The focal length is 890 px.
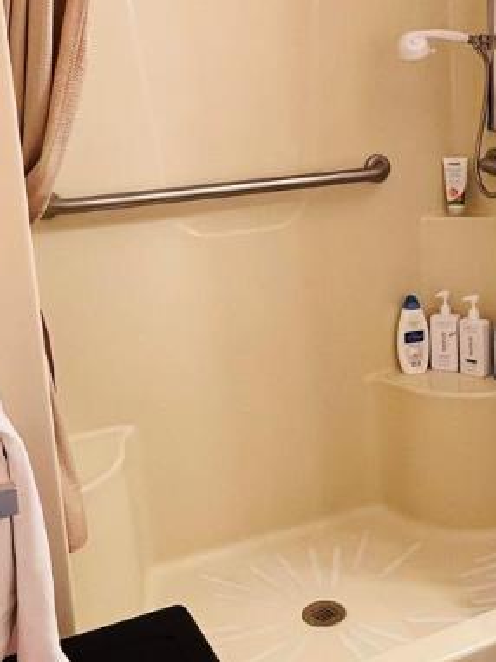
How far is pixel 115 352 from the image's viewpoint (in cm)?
222

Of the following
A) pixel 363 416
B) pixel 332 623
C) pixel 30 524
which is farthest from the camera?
pixel 363 416

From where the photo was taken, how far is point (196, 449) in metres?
2.37

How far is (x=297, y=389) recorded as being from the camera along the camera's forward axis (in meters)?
2.45

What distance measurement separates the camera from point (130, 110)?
6.90ft

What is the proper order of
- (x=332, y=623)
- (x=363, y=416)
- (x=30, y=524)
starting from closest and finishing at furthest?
1. (x=30, y=524)
2. (x=332, y=623)
3. (x=363, y=416)

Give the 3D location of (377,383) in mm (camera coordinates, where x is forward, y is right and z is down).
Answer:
(2505, 364, 147)

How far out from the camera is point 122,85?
6.84ft

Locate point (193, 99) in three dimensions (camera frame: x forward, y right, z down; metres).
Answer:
(2.15, -0.13, -0.57)

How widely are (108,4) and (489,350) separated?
1329 millimetres

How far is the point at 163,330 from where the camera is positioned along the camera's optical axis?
2.26 m

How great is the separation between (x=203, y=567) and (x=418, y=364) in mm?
785

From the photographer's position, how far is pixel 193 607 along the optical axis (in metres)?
2.26

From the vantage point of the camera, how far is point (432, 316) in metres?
2.46

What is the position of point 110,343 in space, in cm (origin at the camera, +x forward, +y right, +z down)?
(221, -33, 3)

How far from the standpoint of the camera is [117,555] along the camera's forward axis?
2074 mm

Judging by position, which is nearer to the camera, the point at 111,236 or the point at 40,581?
the point at 40,581

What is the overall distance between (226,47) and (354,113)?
39 centimetres

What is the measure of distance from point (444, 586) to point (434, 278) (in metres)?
0.82

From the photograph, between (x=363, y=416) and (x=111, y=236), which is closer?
(x=111, y=236)

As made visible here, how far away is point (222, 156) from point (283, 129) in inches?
7.0

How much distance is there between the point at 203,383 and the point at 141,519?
361 mm

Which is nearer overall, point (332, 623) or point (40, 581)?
point (40, 581)
